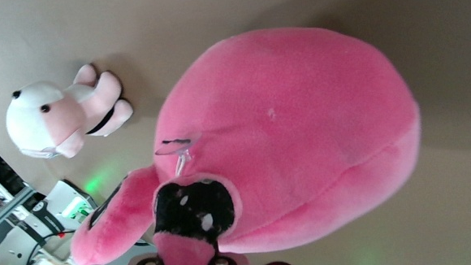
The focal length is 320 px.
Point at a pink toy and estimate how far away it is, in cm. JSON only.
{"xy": [287, 134], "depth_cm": 15.7}
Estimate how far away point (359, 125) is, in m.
0.169
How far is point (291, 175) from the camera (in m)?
0.152
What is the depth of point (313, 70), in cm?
17.3
